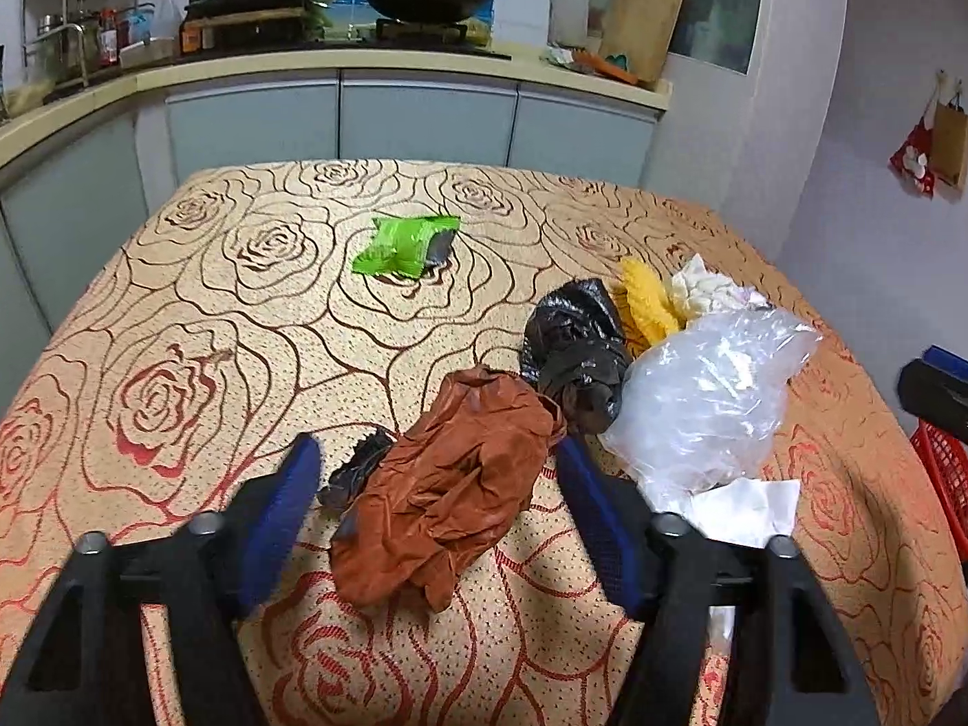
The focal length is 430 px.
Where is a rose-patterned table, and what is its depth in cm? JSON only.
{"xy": [195, 305], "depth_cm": 22.6}
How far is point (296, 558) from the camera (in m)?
0.129
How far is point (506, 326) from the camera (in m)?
0.237
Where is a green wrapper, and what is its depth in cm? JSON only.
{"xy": [409, 246], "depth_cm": 25.5}
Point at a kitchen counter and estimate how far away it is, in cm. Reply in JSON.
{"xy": [367, 60], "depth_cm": 68.0}
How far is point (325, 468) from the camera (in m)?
0.159
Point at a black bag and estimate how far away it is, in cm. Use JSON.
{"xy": [577, 353], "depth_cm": 16.9}
